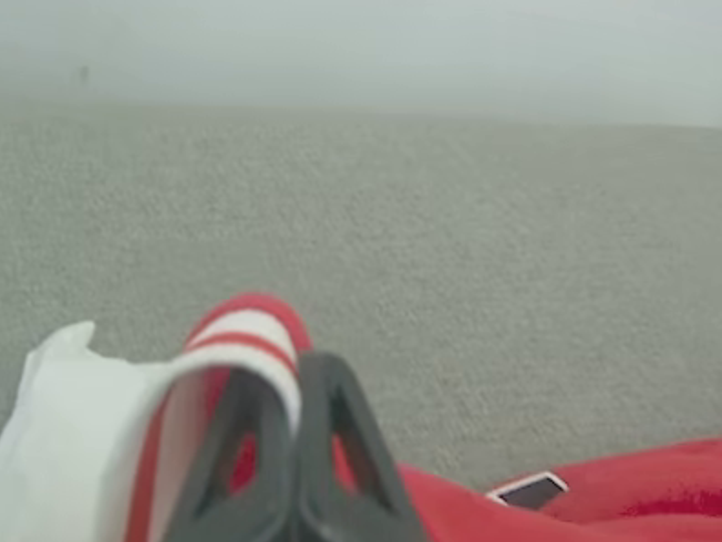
Is point 46,265 farther from the camera than point 598,281, or is it the other way around? -> point 598,281
Give me the direct distance from point 690,276 to point 123,154. -> ~26.8 centimetres
Is point 123,154 farther from the camera than point 316,8, or is it the other way around? -> point 316,8
Estimate how far from the lens point 453,437 is. -> ~30.0 centimetres
Range to point 690,276? -> ~43.7 centimetres
